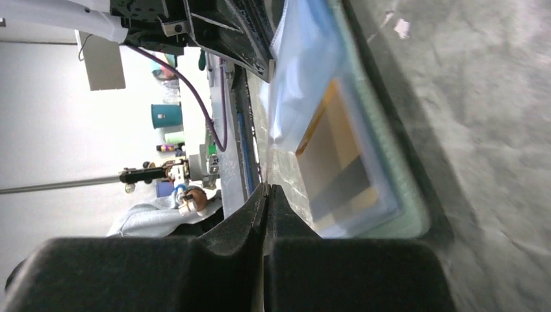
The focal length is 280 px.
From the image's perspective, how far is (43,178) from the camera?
2524mm

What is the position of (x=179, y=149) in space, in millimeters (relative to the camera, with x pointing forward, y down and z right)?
(2764, -48, -997)

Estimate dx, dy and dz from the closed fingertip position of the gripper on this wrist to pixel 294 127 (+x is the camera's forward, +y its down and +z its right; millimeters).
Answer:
(27, -36, 14)

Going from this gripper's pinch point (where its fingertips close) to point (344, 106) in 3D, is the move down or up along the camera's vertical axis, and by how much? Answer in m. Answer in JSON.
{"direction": "up", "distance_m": 0.040}

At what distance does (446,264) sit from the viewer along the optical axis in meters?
0.094

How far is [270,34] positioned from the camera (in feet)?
0.592

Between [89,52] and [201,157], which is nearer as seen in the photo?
[89,52]

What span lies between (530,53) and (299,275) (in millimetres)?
77

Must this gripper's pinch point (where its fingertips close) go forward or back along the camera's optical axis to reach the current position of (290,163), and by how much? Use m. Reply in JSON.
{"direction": "forward", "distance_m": 0.086}

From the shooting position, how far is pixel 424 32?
9.4 cm

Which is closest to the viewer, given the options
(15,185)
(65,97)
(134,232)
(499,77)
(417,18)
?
(499,77)

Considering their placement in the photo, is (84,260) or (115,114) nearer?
(84,260)

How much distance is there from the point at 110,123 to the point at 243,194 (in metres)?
2.798

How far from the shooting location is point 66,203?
2.537 metres

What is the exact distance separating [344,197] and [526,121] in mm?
79

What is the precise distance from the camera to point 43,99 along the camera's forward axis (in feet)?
8.599

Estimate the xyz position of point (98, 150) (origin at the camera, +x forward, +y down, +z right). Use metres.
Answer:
(2.661, -0.040, -1.733)

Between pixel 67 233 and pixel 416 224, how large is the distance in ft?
10.416

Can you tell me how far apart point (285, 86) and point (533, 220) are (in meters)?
0.129

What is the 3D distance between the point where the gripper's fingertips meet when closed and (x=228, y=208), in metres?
0.572

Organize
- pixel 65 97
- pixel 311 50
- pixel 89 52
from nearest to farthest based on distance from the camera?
pixel 311 50 < pixel 89 52 < pixel 65 97

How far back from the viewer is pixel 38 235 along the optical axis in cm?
245.1

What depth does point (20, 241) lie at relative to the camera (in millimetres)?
2417

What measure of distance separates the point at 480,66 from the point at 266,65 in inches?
4.92

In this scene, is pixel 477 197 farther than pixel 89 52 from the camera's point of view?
No

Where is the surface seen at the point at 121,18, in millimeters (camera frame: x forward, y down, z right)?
(341, -166, -194)

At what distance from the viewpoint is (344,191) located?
0.446 feet
